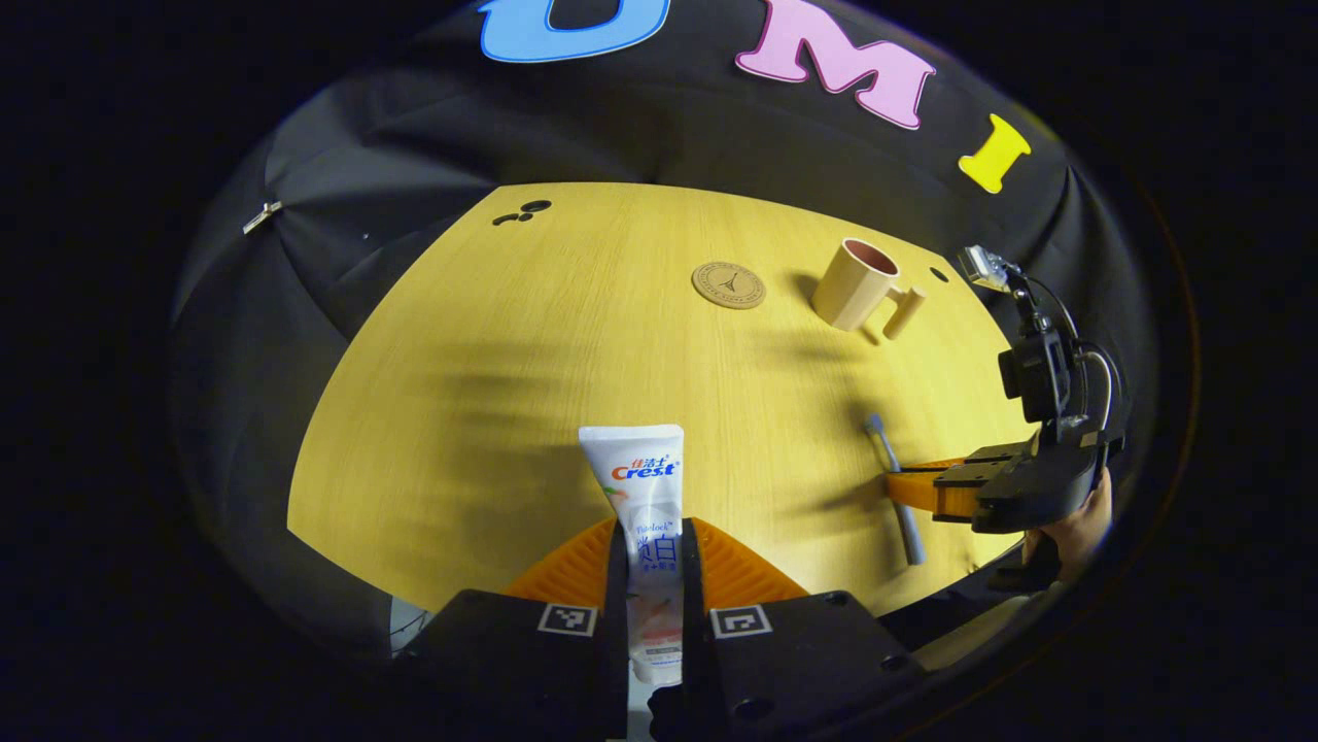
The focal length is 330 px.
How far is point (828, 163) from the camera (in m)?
0.438
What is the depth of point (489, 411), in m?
0.262
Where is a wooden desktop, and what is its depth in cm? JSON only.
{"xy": [516, 360], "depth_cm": 29.6}
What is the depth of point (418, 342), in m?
0.298
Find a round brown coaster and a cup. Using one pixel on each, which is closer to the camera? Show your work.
Round brown coaster: at (727, 285), depth ≈ 38.1 cm
Cup: at (859, 282), depth ≈ 30.4 cm
Compare the depths: 30.4 < 38.1
Closer: cup
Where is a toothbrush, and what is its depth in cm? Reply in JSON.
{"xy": [910, 534], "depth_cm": 20.3}
